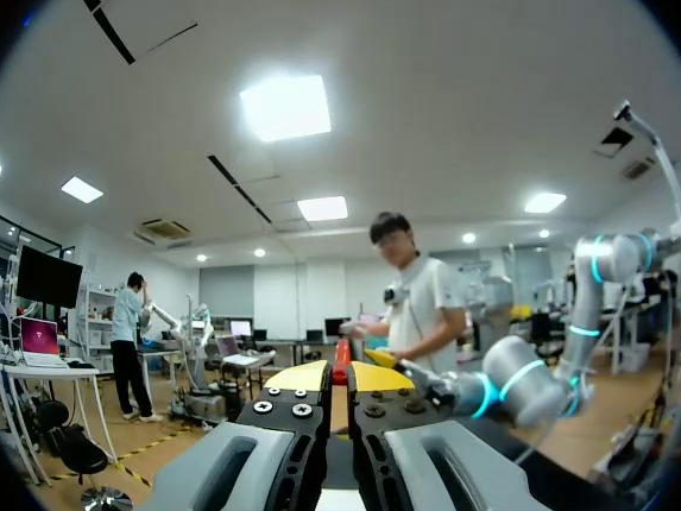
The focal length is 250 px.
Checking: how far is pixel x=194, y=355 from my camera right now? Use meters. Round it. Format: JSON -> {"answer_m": 2.34}
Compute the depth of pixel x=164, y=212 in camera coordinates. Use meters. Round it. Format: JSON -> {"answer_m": 2.89}
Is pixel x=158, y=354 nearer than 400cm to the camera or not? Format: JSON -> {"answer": true}
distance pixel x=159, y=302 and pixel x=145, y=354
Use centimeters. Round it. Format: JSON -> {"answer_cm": 295}
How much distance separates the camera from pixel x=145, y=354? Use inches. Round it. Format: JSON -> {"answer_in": 77}
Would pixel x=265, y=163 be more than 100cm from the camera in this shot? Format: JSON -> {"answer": true}
